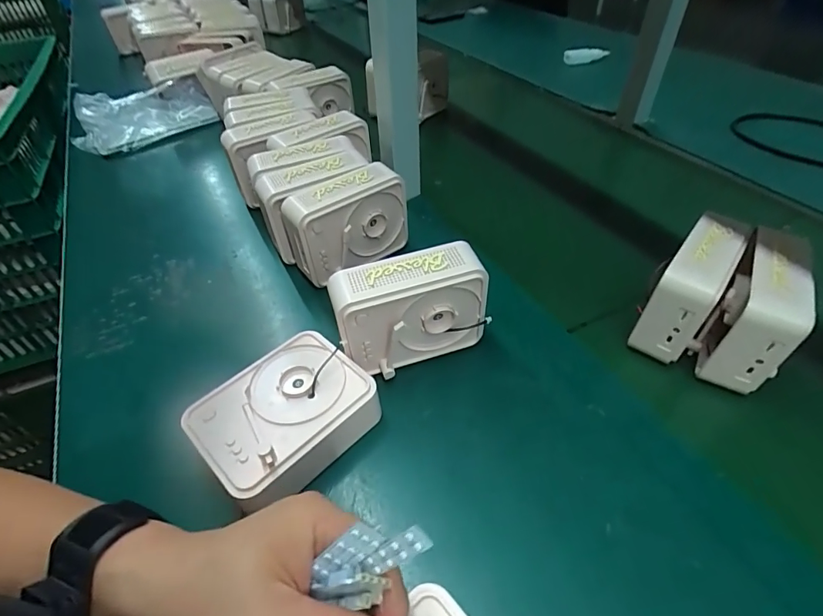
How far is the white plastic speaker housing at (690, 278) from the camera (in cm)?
40.3
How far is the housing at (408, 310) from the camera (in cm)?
37.3
